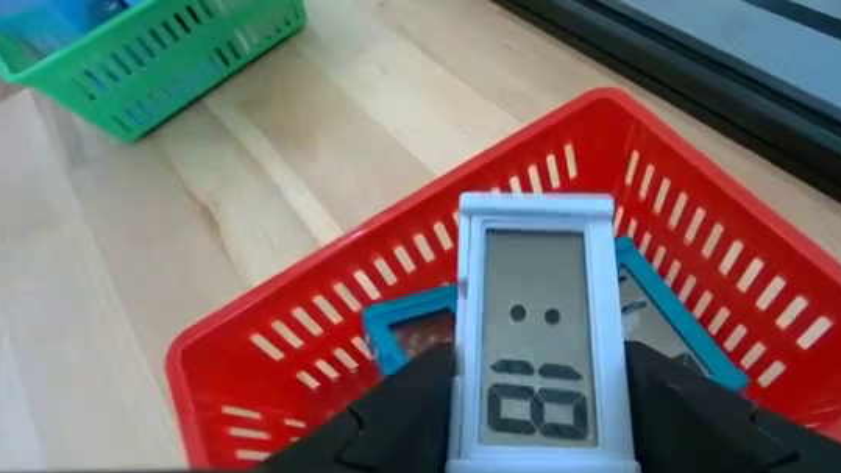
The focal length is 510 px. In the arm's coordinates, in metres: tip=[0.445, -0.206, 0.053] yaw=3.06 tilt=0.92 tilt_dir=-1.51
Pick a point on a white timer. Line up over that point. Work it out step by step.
White timer: at (537, 352)
Going straight down, the gripper lands at: (542, 364)
Error right in the image ~ 0.000 m
Error up in the image ~ -0.001 m
Image right, in the arm's axes = (cos(yaw), sin(yaw)) = (cos(3.06), sin(3.06)) = (-0.997, 0.082)
Image up, in the arm's axes = (-sin(yaw), cos(yaw)) = (-0.082, -0.997)
Move = error right * image right + error up * image up = 0.000 * (-0.997, 0.082) + (-0.001) * (-0.082, -0.997) = (0.000, 0.001) m
Goal = tip + move = (0.445, -0.206) + (0.000, 0.001) = (0.445, -0.205) m
Length of the move = sqrt(0.000**2 + 0.001**2) = 0.001 m
Lined up before the move (within 0.02 m)? 0.001 < 0.02, so yes
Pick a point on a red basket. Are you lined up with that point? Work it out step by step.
Red basket: at (730, 337)
Going straight down, the gripper lands at: (542, 364)
Error right in the image ~ 0.054 m
Error up in the image ~ 0.024 m
Image right, in the arm's axes = (cos(yaw), sin(yaw)) = (cos(3.06), sin(3.06)) = (-0.997, 0.082)
Image up, in the arm's axes = (-sin(yaw), cos(yaw)) = (-0.082, -0.997)
Move = error right * image right + error up * image up = 0.054 * (-0.997, 0.082) + 0.024 * (-0.082, -0.997) = (-0.056, -0.019) m
Goal = tip + move = (0.445, -0.206) + (-0.056, -0.019) = (0.389, -0.225) m
Length of the move = sqrt((-0.056)**2 + (-0.019)**2) = 0.059 m
Lined up (within 0.02 m)? 0.059 >= 0.02, so no
